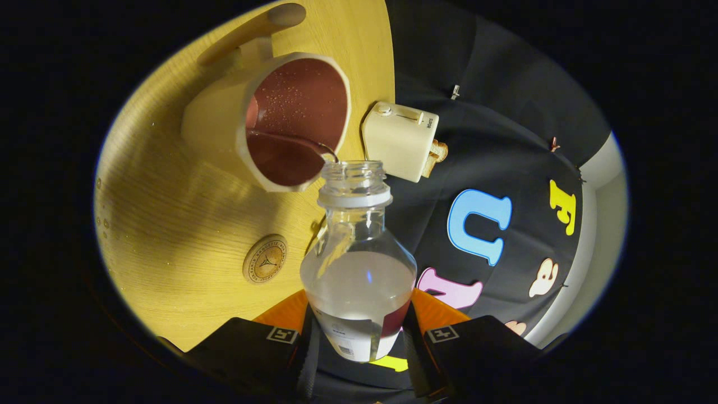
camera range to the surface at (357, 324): 0.080 meters
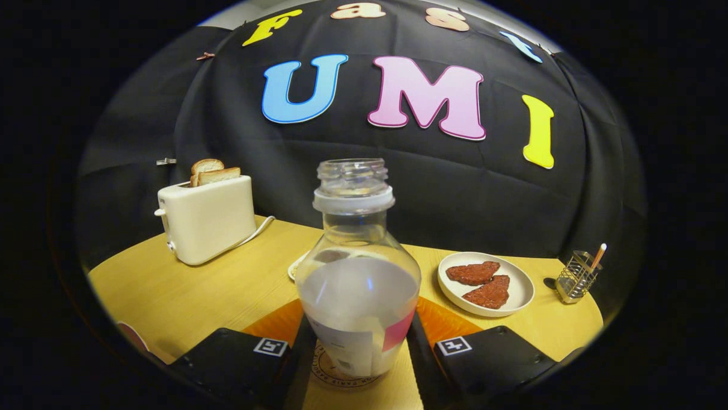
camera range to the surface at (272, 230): 0.487 meters
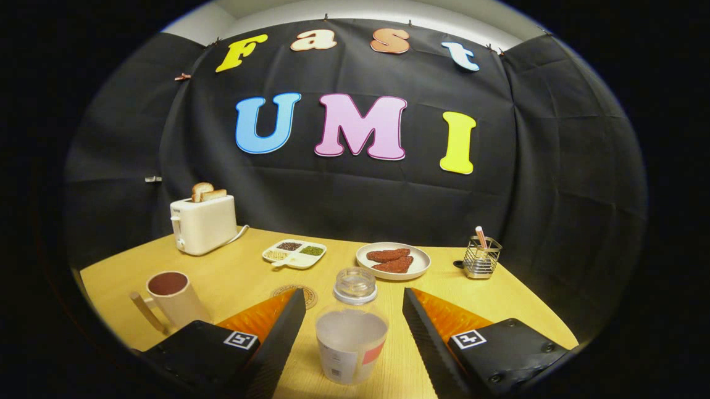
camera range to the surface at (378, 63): 0.721 meters
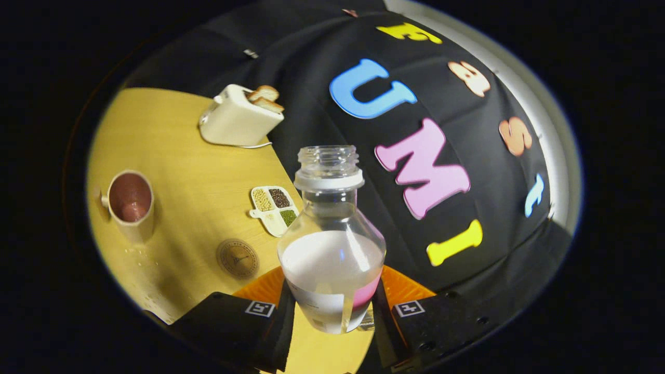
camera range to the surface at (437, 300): 0.062 meters
